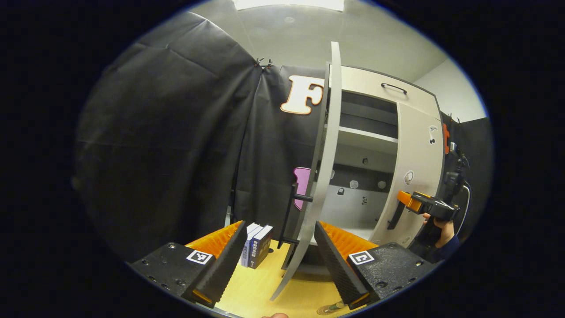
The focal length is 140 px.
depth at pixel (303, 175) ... 709 mm
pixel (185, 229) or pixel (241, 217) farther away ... Pixel (241, 217)
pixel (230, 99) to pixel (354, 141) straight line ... 557 mm
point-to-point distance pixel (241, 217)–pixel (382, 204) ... 754 mm
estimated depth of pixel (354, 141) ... 510 mm
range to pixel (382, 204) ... 556 mm
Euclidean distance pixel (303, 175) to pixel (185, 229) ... 630 mm
